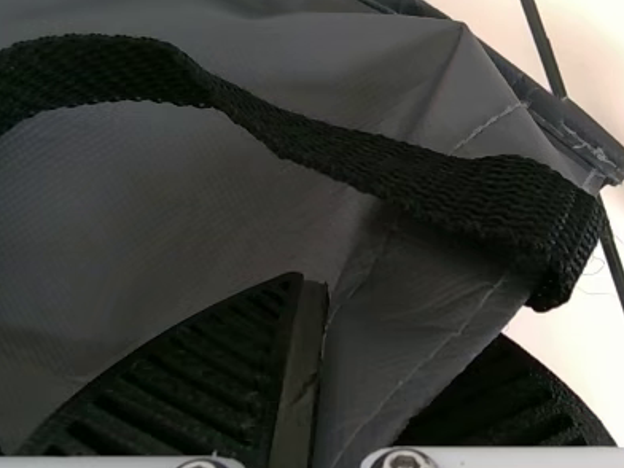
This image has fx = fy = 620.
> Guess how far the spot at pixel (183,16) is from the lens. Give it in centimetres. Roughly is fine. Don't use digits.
thirty-one centimetres
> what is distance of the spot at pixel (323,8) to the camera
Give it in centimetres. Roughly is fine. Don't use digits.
thirty-five centimetres
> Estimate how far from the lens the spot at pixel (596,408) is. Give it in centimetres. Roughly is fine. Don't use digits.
forty-four centimetres
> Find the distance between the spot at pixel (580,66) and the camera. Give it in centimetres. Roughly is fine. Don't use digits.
fifty-two centimetres
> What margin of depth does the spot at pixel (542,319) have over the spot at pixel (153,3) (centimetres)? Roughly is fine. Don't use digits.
thirteen centimetres
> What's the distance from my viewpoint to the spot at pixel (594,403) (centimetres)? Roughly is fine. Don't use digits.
forty-four centimetres
